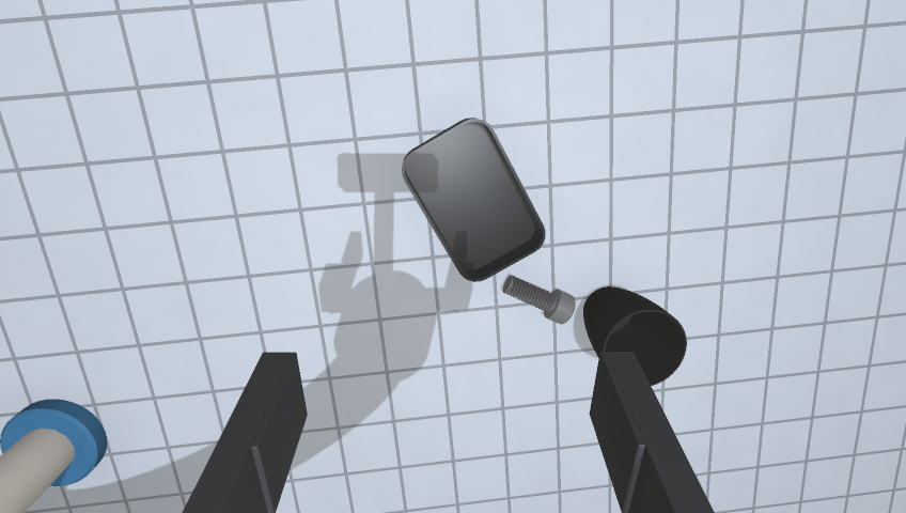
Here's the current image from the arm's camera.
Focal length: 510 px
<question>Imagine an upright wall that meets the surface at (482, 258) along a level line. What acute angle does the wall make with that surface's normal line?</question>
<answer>1°</answer>
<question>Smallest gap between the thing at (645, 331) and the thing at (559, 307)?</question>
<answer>13 millimeters</answer>
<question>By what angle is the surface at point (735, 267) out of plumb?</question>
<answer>90°</answer>
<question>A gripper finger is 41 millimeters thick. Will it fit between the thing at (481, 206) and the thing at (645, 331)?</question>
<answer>yes</answer>
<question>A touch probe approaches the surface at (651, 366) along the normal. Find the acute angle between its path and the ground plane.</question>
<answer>3°</answer>
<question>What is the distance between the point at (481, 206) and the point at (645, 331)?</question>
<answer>204 millimeters</answer>
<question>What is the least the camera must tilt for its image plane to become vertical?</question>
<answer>73°</answer>
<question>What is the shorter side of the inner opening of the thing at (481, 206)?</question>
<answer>83 millimeters</answer>
